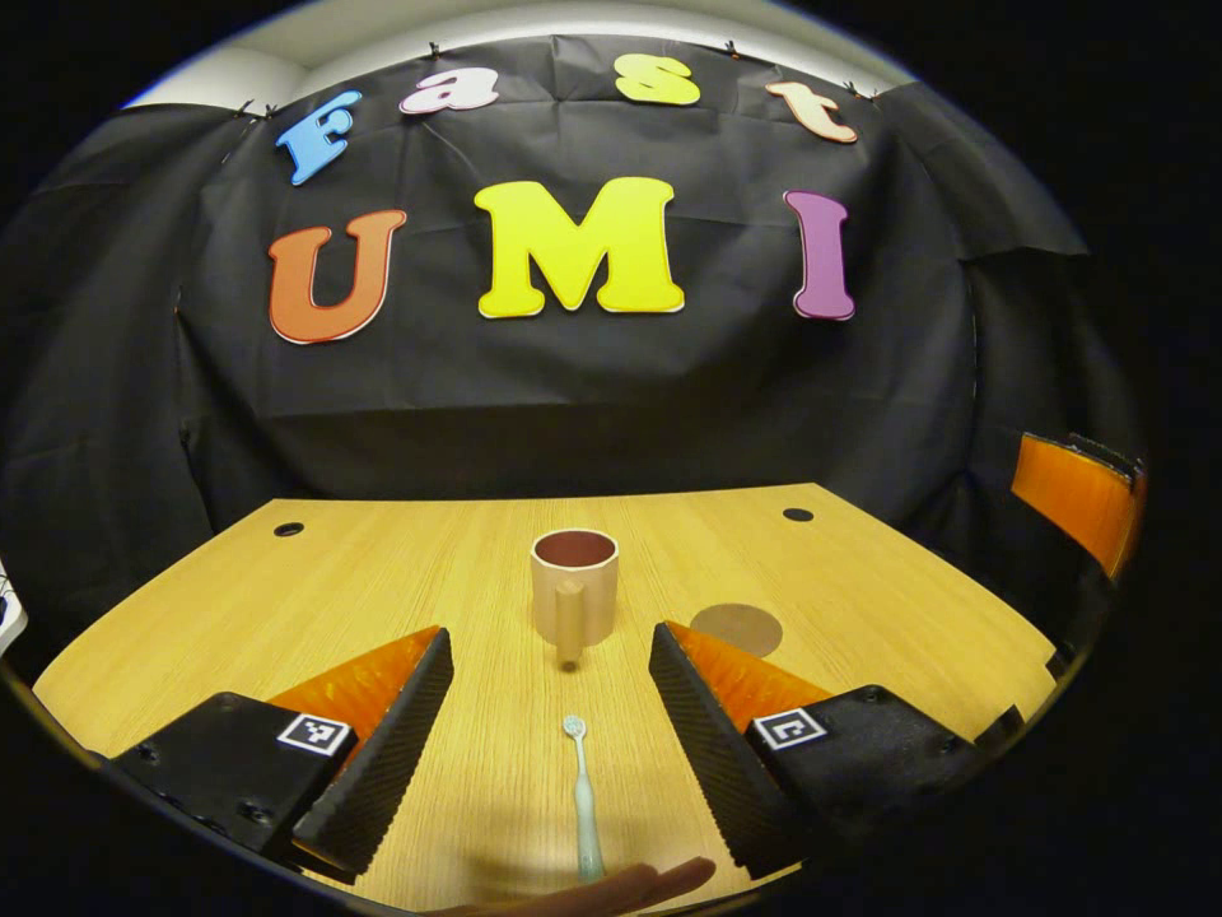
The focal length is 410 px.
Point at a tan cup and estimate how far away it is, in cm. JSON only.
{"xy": [572, 552], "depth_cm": 34.8}
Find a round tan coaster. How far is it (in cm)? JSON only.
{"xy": [741, 625], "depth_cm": 32.2}
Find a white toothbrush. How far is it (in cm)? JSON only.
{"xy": [572, 721], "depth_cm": 23.5}
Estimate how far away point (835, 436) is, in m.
0.64
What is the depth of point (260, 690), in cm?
22.3
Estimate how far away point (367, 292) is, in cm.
59.2
